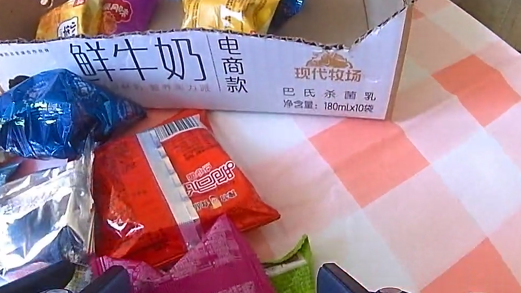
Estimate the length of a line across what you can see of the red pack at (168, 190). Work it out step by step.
Actual size ~ 7.5 cm
Edges: (98, 219), (235, 163)
Apparent size = sqrt((235 - 98)**2 + (219 - 163)**2) = 148 px
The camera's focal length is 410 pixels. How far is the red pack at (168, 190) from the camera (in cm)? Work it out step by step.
Depth = focal length * actual size / apparent size = 410 * 7.5 / 148 = 20.8 cm
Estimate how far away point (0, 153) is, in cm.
25.4
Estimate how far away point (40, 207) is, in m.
0.205
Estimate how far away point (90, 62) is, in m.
0.234
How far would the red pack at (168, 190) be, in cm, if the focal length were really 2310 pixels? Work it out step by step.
Depth = focal length * actual size / apparent size = 2310 * 7.5 / 148 = 117.1 cm
